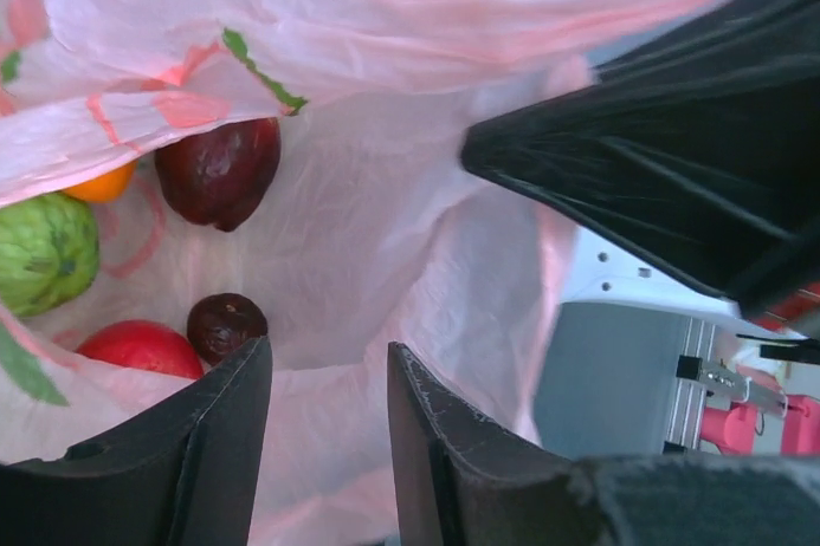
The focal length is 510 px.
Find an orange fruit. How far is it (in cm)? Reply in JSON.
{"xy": [101, 190], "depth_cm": 26.7}
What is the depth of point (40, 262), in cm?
24.4
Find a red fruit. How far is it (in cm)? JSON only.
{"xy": [135, 344], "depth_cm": 27.6}
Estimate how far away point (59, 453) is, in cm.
18.8
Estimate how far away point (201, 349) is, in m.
0.322
